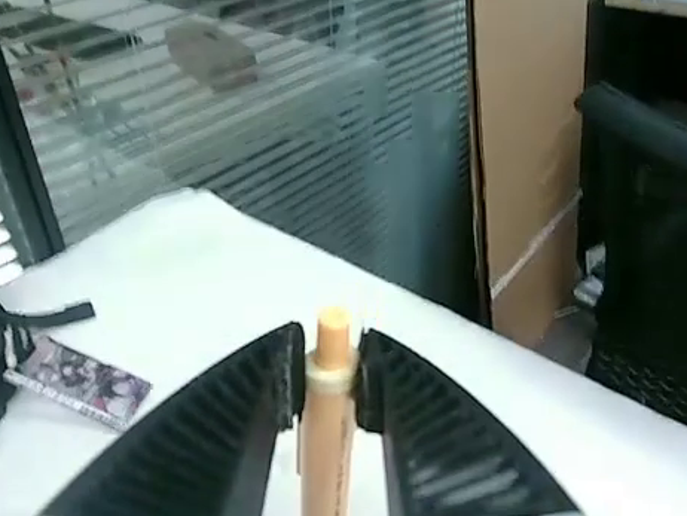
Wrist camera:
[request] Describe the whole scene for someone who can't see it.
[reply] Two black ribbed gripper fingers hold an upright, pale orange pen-like object over a white tabletop. A small, colorfully printed item lies on the left of the table next to something black. Behind the table are a glass pane with horizontal blinds, a brown panel and a dark mesh object that may be a chair.
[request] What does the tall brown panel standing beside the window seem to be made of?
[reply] It seems to be made of cardboard.
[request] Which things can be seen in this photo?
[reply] There are black gripper fingers, an orange pen-like object, a white table, a small printed packet or card, a window with blinds, a brown panel and a black mesh item that may be a chair.
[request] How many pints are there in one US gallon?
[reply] There are eight pints in one US gallon.
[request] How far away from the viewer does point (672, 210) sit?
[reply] 22.1 inches
